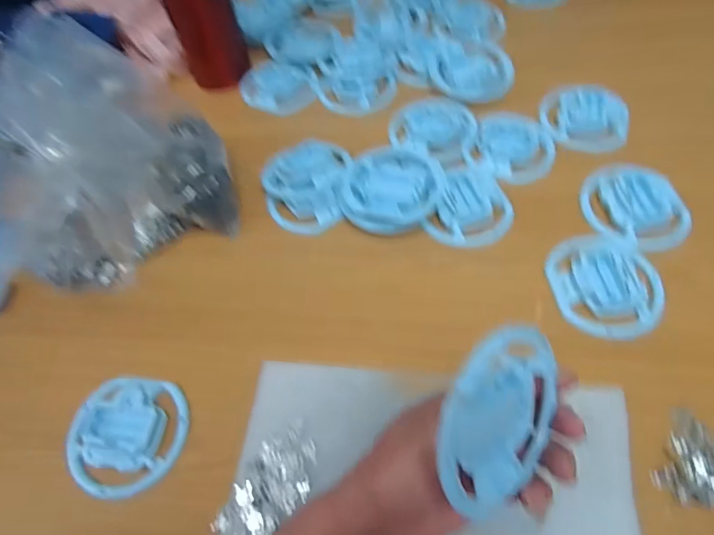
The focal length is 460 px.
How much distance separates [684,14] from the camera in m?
1.20

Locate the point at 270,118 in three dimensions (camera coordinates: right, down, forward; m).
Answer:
(-0.138, -0.236, 0.728)

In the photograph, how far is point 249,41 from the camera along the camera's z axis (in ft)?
2.11

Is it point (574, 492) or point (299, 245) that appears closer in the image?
point (574, 492)

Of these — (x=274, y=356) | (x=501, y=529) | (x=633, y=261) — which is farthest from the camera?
(x=274, y=356)

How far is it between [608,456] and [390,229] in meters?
0.27

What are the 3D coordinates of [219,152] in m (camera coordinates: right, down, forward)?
(-0.152, -0.127, 0.505)

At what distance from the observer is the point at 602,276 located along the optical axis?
0.44 meters

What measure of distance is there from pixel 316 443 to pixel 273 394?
0.06m

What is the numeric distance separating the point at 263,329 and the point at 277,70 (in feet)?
1.20

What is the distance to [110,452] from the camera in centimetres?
38.1

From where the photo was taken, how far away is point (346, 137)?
0.76m

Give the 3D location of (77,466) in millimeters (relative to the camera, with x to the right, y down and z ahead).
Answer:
(-240, 171, 389)

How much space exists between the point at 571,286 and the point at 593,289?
0.02 metres

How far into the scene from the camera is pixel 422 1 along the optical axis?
708 mm

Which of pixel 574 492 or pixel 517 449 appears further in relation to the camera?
pixel 574 492

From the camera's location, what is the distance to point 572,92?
56.8 centimetres

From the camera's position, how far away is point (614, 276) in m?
0.43

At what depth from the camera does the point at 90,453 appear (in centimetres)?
38.7

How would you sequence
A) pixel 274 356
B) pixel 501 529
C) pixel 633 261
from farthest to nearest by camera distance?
pixel 274 356 → pixel 633 261 → pixel 501 529

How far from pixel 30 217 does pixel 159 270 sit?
0.14m

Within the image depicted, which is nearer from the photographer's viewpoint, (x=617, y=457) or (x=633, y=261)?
(x=617, y=457)

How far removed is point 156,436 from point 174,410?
0.03 meters
